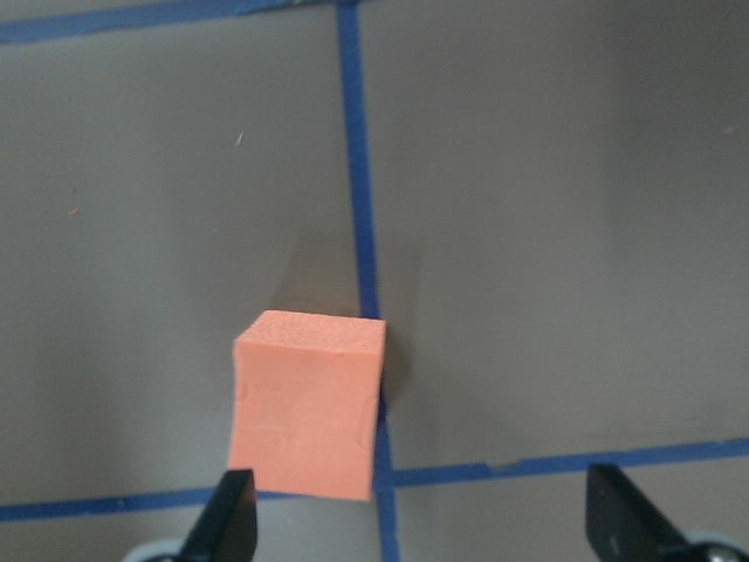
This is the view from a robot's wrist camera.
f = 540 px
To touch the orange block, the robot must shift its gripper 1.5 inches to the left, 0.7 inches up and 2.2 inches forward.
